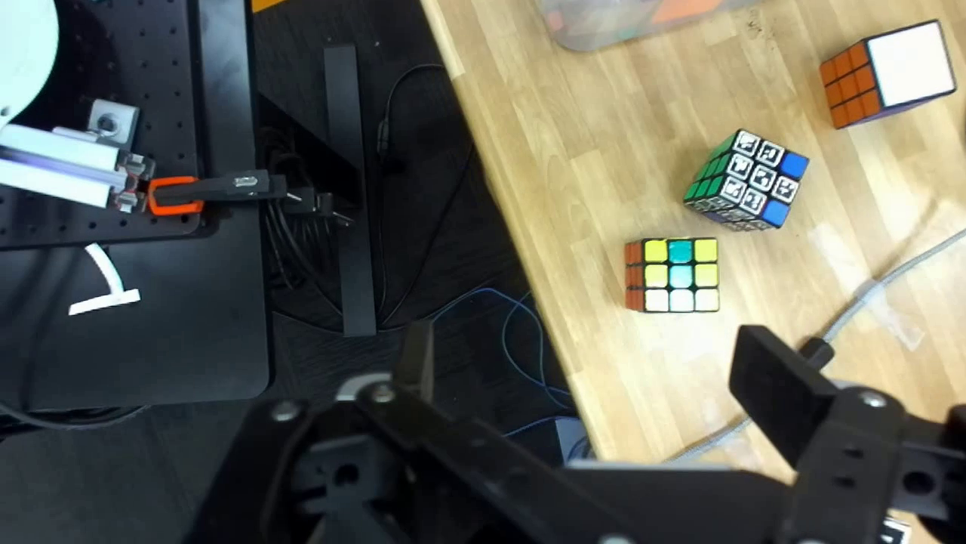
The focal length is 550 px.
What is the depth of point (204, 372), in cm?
45.0
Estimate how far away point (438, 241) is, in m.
1.227
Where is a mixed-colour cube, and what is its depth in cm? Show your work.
Location: (672, 265)
Endpoints: (626, 276), (719, 274)
Apparent size = √((719 - 626)² + (276 - 274)²) = 93 px
Physical size ≈ 6.9 cm
Distance = focal length · physical size / apparent size = 550 · 6.9 / 93 = 40.8 cm
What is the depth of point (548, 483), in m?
0.083
